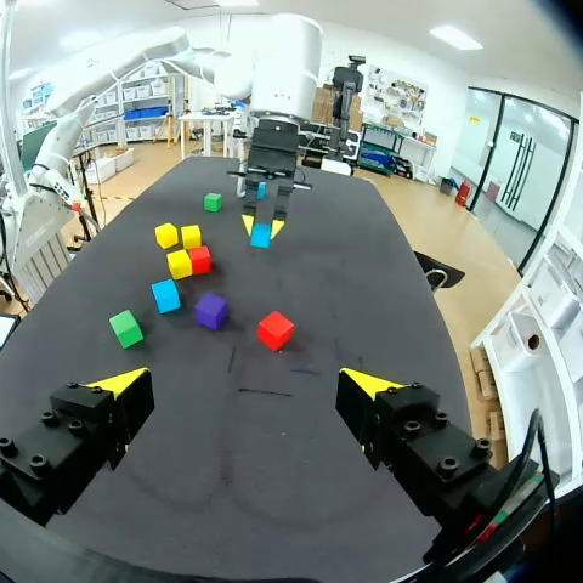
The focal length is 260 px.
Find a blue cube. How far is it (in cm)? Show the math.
Position in the image: (164, 290)
Edge pixels: (162, 282), (171, 310)
Size in the image = sqrt((171 - 162)**2 + (310 - 282)**2) = 29 px
True size ~ 3.8 cm
Distance from the camera = focal length * true size / size in the image = 260 * 3.8 / 29 = 34.1 cm
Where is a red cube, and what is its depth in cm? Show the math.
Position in the image: (275, 330)
Edge pixels: (263, 342), (287, 318)
Size in the image = sqrt((287 - 263)**2 + (342 - 318)**2) = 34 px
True size ~ 4.0 cm
Distance from the camera = focal length * true size / size in the image = 260 * 4.0 / 34 = 30.6 cm
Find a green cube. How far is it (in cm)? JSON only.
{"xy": [126, 328], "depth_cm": 27.0}
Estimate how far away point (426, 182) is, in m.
3.628
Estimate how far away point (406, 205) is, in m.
2.633
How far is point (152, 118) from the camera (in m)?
3.597
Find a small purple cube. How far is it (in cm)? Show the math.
Position in the image: (213, 309)
Edge pixels: (204, 326), (219, 296)
Size in the image = sqrt((219 - 204)**2 + (326 - 296)**2) = 34 px
True size ~ 4.1 cm
Distance from the camera = focal length * true size / size in the image = 260 * 4.1 / 34 = 31.4 cm
